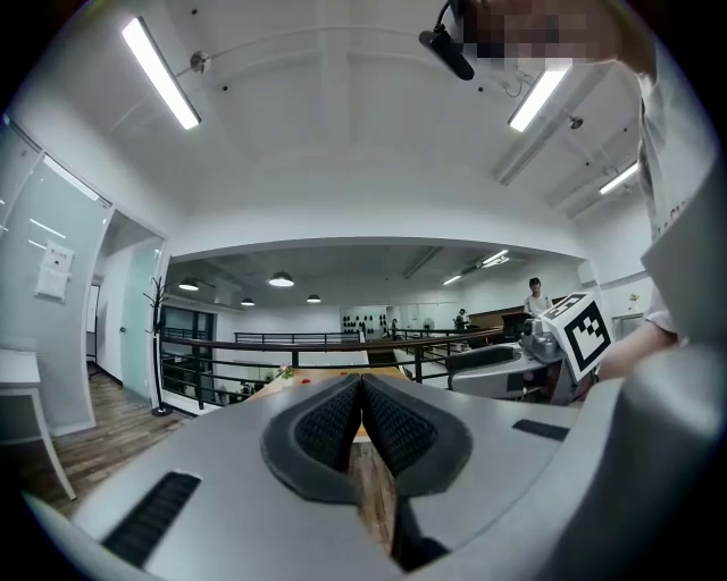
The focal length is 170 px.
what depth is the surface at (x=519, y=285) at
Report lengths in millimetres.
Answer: roughly 3909 millimetres
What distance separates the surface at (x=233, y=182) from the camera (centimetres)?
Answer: roughly 197.2 centimetres
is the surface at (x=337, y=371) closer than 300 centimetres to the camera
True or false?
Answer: true
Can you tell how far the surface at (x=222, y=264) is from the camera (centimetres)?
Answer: roughly 478.2 centimetres
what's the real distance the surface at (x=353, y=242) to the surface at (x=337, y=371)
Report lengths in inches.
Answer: roughly 53.9 inches
